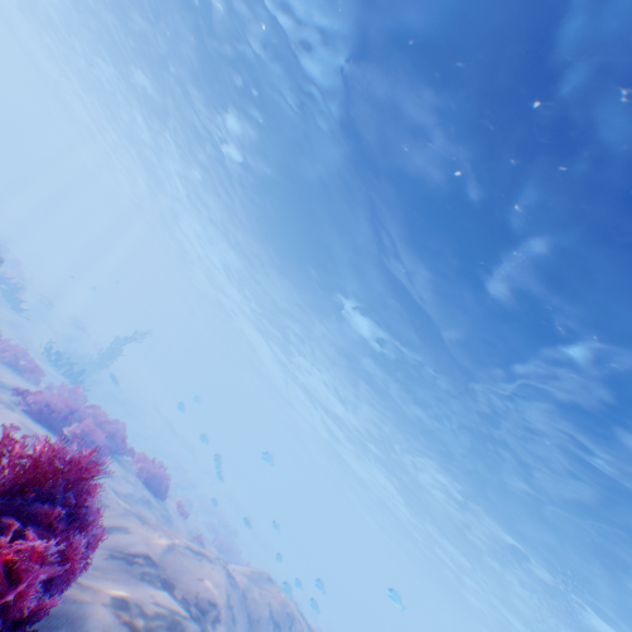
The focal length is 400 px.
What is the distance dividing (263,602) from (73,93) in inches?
2117

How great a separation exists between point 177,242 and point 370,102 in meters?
43.1

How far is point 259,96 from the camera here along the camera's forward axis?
1581 centimetres

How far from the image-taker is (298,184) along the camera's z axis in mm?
17657

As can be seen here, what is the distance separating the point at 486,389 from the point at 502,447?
3.66 m

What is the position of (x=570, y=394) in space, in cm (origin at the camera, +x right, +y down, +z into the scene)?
(790, 240, 1219)

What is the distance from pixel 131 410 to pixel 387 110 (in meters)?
32.3

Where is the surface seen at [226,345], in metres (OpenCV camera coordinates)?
(-15.80, 4.98, 73.56)

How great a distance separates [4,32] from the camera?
186ft

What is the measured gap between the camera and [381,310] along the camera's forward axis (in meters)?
18.7

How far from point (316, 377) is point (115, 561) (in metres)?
32.3

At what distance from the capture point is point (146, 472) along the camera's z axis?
12.9 meters

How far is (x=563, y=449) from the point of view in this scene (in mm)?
14214

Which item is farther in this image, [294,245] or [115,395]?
[115,395]

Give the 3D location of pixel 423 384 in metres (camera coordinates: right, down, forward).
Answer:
(5.37, 3.34, 19.97)

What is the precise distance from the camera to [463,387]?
17.1 meters

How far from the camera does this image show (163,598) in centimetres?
354

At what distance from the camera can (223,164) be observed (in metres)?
23.0

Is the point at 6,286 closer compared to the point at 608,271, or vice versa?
the point at 608,271

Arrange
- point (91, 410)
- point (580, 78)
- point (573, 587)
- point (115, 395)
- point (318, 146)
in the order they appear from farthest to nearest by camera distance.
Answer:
1. point (115, 395)
2. point (573, 587)
3. point (318, 146)
4. point (91, 410)
5. point (580, 78)

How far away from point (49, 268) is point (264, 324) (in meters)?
26.0

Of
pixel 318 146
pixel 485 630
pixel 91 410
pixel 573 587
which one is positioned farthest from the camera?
pixel 485 630
